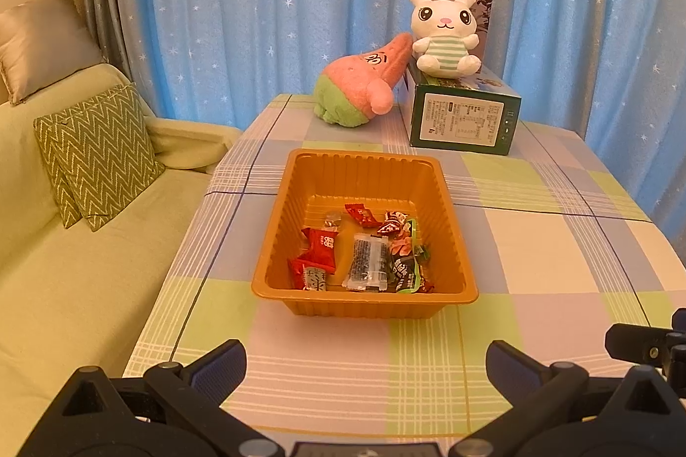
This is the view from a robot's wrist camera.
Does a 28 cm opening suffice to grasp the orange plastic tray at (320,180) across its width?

Yep

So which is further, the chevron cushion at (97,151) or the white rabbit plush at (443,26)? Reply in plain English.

Looking at the chevron cushion at (97,151) and the white rabbit plush at (443,26), the one further back is the chevron cushion.

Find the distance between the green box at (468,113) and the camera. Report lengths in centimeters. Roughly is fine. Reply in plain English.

The green box at (468,113) sits 63 cm from the camera.

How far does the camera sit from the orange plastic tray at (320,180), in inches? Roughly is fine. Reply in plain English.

The distance between the lens and the orange plastic tray at (320,180) is 21 in.

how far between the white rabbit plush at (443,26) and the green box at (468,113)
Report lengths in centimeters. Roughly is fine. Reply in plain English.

The real-world distance between the white rabbit plush at (443,26) and the green box at (468,113) is approximately 17 cm.

